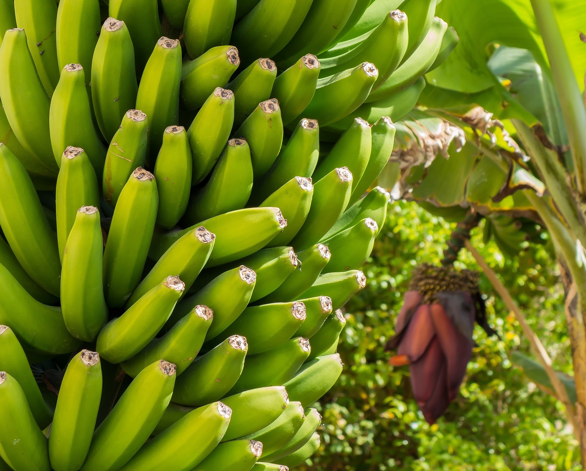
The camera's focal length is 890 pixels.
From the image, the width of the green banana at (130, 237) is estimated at 1.3 inches.
